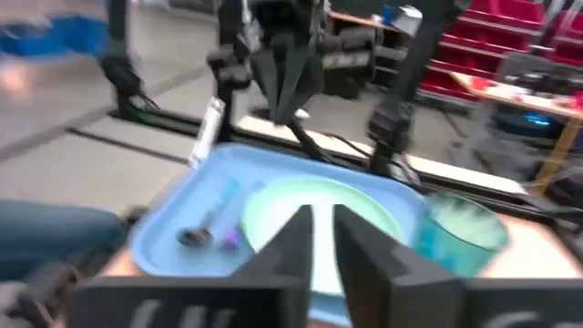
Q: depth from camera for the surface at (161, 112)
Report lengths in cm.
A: 72.1 cm
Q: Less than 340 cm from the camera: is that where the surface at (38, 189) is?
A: yes
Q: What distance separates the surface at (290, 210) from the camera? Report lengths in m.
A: 0.491 m
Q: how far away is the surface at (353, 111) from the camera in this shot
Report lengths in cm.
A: 329.1 cm
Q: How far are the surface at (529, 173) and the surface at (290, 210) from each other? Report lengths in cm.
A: 292.0 cm
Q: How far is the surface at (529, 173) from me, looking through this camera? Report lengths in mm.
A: 2541 mm
